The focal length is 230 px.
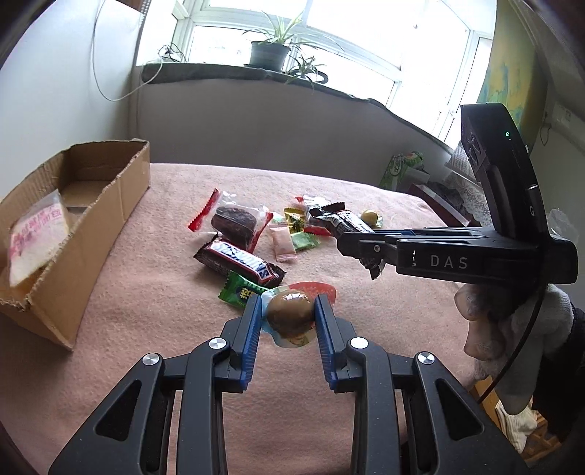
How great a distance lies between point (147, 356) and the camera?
6.5 cm

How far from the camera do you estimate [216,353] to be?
0.07 m

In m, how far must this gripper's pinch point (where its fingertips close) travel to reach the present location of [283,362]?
0.05

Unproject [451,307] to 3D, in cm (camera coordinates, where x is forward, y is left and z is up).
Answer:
(23.1, -21.6, -8.6)

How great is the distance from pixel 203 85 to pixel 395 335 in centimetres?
79.3

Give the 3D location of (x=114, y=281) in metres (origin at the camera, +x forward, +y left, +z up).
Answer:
(0.149, 0.149, -0.033)

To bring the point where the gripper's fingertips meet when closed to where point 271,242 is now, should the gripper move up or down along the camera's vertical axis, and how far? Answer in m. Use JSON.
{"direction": "up", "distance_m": 0.036}

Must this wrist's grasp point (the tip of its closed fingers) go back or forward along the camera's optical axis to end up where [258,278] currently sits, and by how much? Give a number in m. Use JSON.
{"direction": "forward", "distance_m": 0.051}

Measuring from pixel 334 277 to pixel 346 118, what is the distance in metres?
0.76

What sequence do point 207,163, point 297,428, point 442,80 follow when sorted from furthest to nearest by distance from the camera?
1. point 442,80
2. point 207,163
3. point 297,428

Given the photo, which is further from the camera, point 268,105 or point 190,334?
point 268,105

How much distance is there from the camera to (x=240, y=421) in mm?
105

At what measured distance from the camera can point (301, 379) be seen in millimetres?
138

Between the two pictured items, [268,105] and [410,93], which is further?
[410,93]

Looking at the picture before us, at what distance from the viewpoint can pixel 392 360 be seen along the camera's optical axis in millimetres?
71

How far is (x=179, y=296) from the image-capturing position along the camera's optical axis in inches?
6.36

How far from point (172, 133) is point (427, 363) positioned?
0.84 m

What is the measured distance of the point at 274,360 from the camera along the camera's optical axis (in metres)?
0.14

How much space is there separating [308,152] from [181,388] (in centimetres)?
86.6

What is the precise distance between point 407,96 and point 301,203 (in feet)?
6.21

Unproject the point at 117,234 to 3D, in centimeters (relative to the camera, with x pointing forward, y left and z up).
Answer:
(18.4, 17.5, 0.9)

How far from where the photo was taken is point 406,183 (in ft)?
2.99

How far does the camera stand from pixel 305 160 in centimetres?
84.1

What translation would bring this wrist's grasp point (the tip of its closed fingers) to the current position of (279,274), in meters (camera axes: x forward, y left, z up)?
(0.073, 0.007, 0.006)

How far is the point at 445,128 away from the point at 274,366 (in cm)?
248.4

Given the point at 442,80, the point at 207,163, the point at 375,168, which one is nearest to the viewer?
the point at 207,163

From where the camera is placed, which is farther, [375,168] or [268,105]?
[375,168]
